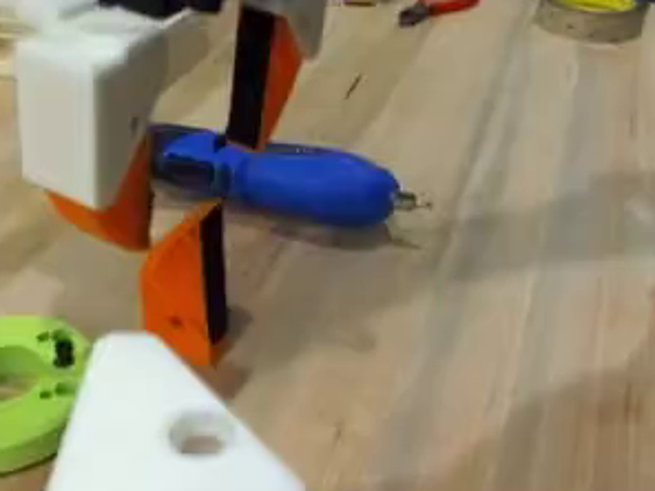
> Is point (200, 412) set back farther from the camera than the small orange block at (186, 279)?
nope
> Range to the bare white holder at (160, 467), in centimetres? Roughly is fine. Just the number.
13
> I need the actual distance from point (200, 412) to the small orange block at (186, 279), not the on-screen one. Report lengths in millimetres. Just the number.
231
